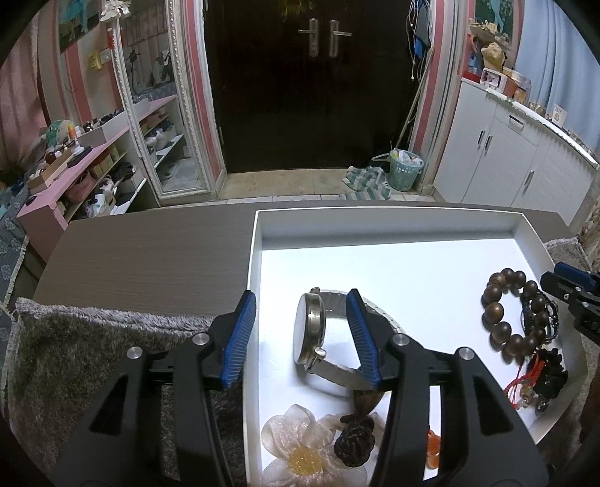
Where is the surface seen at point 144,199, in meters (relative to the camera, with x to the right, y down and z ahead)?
(-1.071, -0.275, 1.329)

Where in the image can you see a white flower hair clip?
(296, 445)

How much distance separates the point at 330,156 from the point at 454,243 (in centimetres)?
160.9

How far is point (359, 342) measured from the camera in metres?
0.088

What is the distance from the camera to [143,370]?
2.21 inches

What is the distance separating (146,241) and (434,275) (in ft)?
0.959

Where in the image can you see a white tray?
(259, 239)

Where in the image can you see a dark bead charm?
(354, 441)

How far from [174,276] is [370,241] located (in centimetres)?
18.0

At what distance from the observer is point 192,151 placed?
47.76 inches

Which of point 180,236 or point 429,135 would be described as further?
point 429,135

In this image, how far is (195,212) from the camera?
245mm

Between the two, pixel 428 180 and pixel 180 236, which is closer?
pixel 180 236

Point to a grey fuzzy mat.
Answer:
(93,344)

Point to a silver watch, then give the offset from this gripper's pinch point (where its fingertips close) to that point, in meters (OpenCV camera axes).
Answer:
(311, 330), offset (0.006, 0.012, -0.017)

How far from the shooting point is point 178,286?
0.177 m

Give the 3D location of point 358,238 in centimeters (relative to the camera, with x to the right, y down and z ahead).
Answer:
(5.3, -0.1, 20.6)

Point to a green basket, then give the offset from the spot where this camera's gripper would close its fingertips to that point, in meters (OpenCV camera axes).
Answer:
(405, 171), offset (0.728, -0.505, 1.304)

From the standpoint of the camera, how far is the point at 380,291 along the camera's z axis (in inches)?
6.83

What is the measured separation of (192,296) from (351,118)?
1625 mm

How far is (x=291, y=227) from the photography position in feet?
0.641

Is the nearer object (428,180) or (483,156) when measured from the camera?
(483,156)

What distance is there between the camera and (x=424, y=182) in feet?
4.915
